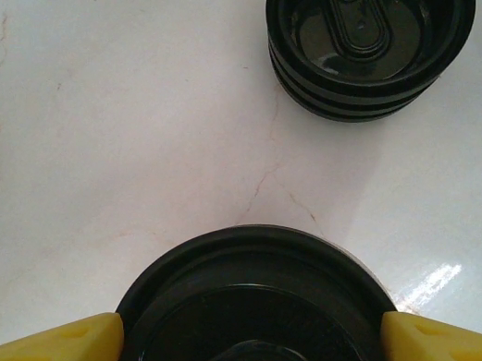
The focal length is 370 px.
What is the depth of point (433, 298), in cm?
20.0
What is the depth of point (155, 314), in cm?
9.0
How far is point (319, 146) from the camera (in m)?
0.20
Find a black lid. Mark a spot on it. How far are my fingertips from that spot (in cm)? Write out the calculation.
Where the fingertips would meet: at (252, 332), depth ≈ 9.4 cm
Black lid: at (360, 44), depth ≈ 17.5 cm
Forward = object depth - fingertip depth = 17.5 - 9.4 = 8.1 cm
Right of the fingertips ≈ 5.4 cm
Down from the fingertips ≈ -10.9 cm
Straight-line distance = √(forward² + right² + down²) = √(8.1² + 5.4² + (-10.9)²) = 14.6 cm
